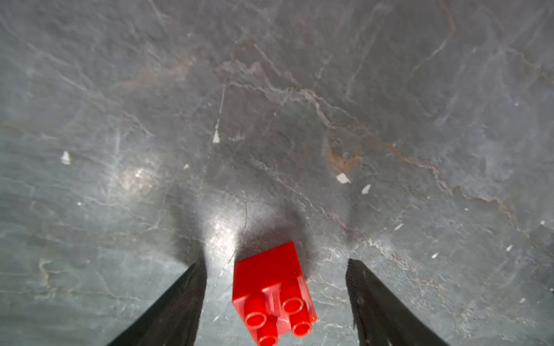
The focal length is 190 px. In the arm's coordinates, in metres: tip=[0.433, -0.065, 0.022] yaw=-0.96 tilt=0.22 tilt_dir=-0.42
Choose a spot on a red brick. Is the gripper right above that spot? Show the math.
Red brick: pixel (269, 287)
Spot straight below the gripper: (276, 275)
Error right in the picture ≈ -0.006 m
Error up in the picture ≈ 0.008 m (as if seen from straight overhead; perspective puts the point's pixel below the landing spot)
Picture right, in the arm's axes = (cos(yaw), sin(yaw)) = (cos(-0.96), sin(-0.96)) = (0.574, -0.819)
Picture up, in the arm's axes = (-sin(yaw), cos(yaw)) = (0.819, 0.574)
Move = error right × picture right + error up × picture up = -0.006 × (0.574, -0.819) + 0.008 × (0.819, 0.574) = (0.003, 0.010) m
New position = tip + move = (0.433, -0.065) + (0.003, 0.010) = (0.436, -0.055) m
Length of the move = √(0.003² + 0.010²) = 0.010 m
Lined up (within 0.02 m)? 0.010 < 0.02, so yes
